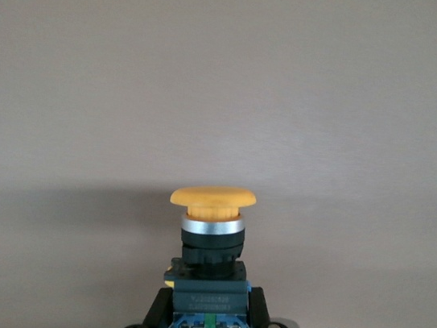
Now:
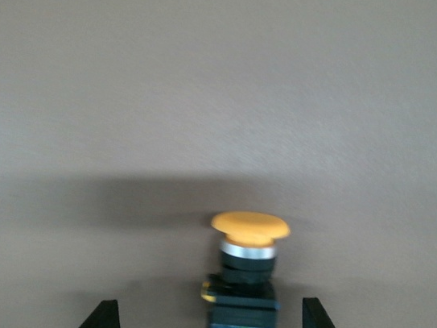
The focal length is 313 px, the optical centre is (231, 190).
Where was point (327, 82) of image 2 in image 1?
[403, 122]
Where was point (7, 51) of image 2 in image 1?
[165, 98]
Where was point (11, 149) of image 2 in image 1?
[166, 171]
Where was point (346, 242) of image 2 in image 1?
[416, 241]
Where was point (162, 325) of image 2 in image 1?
[278, 306]
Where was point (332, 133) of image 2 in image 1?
[406, 159]
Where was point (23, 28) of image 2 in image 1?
[178, 81]
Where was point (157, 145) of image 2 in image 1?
[277, 168]
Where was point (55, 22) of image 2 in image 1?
[202, 77]
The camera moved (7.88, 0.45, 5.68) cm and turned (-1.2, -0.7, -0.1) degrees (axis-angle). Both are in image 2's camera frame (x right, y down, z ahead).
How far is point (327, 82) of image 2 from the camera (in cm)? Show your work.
In image 1: (403, 122)
Lens distortion: small
Without the rotation = (403, 122) rotated by (1.2, 0.7, 0.1) degrees = (409, 115)
Parallax in x = 409 - 327 = 82 px
Pixels from centre = 409 - 231 = 178 px
Depth = (focal length · move right - pixels from centre · move ahead) / parallax = (313 · 7.88 - 178 · 5.68) / 82 = (2466.44 - 1011.04) / 82 = 1455.4 / 82 = 17.7 cm
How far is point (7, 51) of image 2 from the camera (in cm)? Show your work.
In image 1: (165, 98)
Lens distortion: small
Without the rotation = (165, 98) rotated by (1.2, 0.7, 0.1) degrees = (169, 91)
Parallax in x = 169 - 7 = 162 px
Pixels from centre = 169 - 231 = -62 px
Depth = (focal length · move right - pixels from centre · move ahead) / parallax = (313 · 7.88 - (-62) · 5.68) / 162 = (2466.44 - (-352.16)) / 162 = 2818.6 / 162 = 17.4 cm
